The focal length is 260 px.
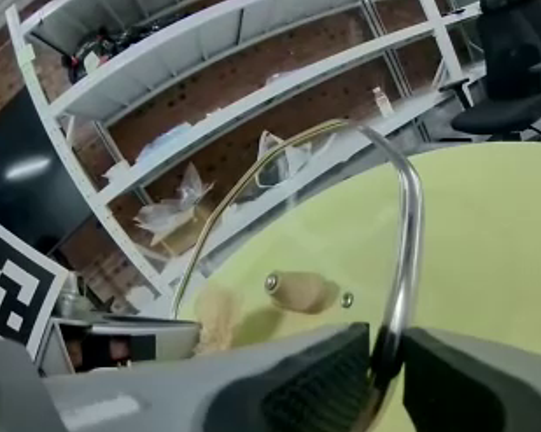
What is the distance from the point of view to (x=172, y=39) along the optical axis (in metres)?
1.024

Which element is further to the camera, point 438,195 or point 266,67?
point 266,67

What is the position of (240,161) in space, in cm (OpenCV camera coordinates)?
(-20.4, -35.3, 181.3)

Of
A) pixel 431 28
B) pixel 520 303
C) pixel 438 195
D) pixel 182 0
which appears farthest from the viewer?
pixel 182 0

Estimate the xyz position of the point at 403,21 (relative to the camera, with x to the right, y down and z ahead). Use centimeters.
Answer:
(96.7, -163.8, 166.0)

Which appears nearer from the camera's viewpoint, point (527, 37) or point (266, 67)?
point (527, 37)

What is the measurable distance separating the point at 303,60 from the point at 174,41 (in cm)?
93.9

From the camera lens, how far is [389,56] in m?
1.678

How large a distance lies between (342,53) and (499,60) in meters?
0.972

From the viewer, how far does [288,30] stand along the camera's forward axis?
5.315 ft

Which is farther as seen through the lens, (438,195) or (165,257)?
(165,257)

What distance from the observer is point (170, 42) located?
1111 mm

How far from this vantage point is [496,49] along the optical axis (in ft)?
3.164

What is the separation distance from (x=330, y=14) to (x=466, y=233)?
2.041 metres

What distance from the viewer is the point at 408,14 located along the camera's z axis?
1.648 metres

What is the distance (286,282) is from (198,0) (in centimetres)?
195.1

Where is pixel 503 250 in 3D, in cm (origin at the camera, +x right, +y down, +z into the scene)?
(16.7, 3.2, 14.4)

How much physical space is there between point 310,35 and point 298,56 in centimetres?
18.7

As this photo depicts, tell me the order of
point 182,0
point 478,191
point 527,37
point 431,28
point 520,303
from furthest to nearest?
point 182,0, point 431,28, point 527,37, point 478,191, point 520,303

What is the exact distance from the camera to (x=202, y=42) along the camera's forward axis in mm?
1296

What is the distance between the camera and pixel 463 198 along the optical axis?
219mm

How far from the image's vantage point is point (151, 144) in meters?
1.165

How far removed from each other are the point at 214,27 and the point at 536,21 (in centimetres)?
168.9
